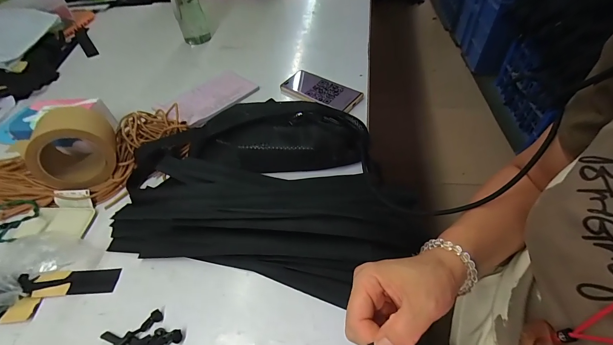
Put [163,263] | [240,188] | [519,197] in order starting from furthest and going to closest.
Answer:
[240,188] → [163,263] → [519,197]

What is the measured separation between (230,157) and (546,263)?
38.8 centimetres

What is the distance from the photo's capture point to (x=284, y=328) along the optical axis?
32.6 cm

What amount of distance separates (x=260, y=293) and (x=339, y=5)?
0.911m

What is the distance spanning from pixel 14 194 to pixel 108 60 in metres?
0.489

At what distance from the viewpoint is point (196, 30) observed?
76.4cm

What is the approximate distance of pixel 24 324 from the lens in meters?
0.342

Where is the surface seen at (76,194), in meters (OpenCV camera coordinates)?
(-0.344, 0.032, 0.437)

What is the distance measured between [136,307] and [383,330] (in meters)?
0.293

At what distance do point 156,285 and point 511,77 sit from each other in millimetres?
1971

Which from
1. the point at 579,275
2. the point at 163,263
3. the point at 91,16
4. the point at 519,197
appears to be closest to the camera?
the point at 579,275

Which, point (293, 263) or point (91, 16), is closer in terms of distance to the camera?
point (293, 263)

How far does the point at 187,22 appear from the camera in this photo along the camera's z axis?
0.739m

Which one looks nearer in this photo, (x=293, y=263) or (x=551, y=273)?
(x=551, y=273)

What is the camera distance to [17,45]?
0.704 m

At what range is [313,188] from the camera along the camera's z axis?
1.444ft

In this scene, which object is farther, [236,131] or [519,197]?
[236,131]

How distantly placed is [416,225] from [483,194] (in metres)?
0.089

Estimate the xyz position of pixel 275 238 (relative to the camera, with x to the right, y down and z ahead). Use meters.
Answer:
(-0.040, 0.085, 0.377)

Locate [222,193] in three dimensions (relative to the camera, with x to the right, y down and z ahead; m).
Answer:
(-0.126, 0.031, 0.439)

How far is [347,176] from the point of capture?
45.4 cm

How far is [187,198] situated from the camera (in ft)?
1.419

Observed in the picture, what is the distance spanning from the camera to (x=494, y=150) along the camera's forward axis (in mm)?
2035
